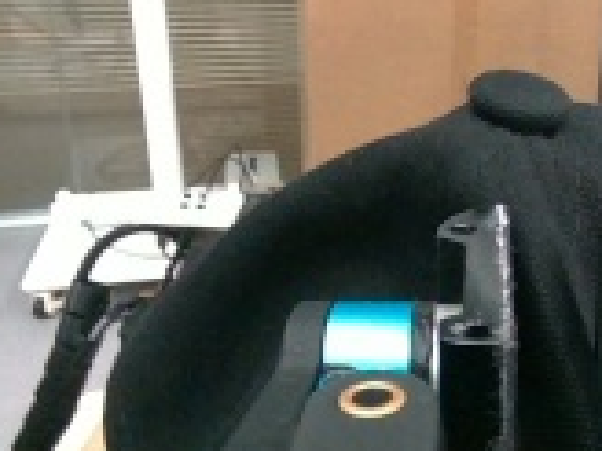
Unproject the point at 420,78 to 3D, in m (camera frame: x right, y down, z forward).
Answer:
(0.275, -0.335, 1.815)

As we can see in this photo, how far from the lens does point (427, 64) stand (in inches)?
71.13

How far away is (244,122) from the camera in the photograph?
252.7 cm

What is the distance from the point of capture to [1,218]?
261.3cm

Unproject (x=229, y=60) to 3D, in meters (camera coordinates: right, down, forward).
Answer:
(-0.196, -0.488, 2.468)

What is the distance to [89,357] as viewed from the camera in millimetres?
427

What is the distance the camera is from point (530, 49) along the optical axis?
6.020 ft

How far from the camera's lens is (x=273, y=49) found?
247.0cm

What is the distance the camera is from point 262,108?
2.521 meters

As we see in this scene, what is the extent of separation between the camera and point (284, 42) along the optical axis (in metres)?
2.463

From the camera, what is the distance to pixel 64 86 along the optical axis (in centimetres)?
252.2
